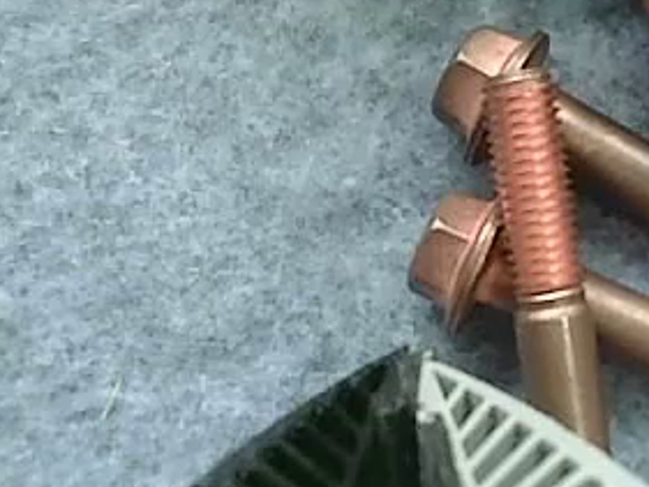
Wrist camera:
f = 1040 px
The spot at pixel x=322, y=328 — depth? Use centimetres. Depth: 15.1 cm.
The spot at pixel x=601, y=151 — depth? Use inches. Somewhere near 5.3 in.
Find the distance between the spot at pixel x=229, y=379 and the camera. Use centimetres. Close to 15.4 cm.
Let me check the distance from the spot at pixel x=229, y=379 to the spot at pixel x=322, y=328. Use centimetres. It's about 1.5 cm.
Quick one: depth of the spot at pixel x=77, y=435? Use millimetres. Looks like 158 mm.
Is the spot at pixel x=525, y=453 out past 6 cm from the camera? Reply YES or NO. YES.
